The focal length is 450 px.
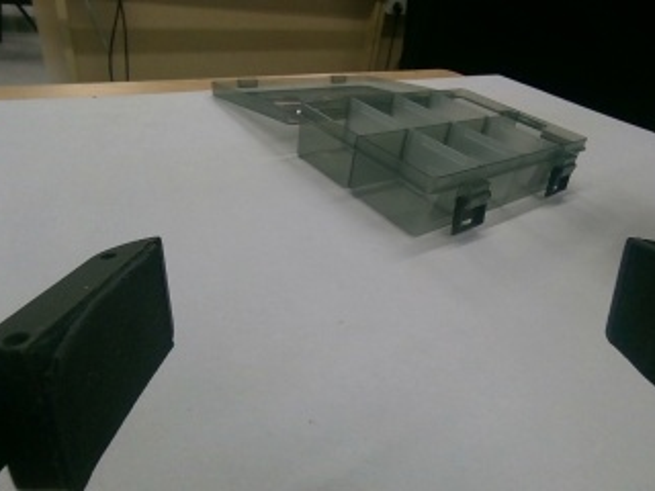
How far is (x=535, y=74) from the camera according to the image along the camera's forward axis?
1.21m

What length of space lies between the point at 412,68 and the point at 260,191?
1490 millimetres

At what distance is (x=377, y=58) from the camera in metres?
1.94

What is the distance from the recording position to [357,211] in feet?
0.93

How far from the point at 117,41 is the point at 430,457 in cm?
158.0

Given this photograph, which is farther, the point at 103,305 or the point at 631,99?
the point at 631,99

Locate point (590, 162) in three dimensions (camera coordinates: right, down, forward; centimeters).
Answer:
(26.1, -8.2, 43.0)

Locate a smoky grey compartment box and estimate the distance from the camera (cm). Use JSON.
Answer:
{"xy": [420, 144], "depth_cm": 29.9}

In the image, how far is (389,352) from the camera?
0.19 m

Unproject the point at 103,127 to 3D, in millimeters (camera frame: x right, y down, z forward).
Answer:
(-165, -87, 332)

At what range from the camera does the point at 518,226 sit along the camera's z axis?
299 mm

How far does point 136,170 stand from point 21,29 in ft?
11.69

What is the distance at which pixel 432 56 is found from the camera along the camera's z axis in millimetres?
1508

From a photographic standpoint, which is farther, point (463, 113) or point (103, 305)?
point (463, 113)

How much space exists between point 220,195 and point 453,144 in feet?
0.58

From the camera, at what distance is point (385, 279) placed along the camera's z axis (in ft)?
0.76

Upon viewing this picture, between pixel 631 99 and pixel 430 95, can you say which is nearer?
pixel 430 95

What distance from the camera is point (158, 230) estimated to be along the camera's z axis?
24.0 centimetres
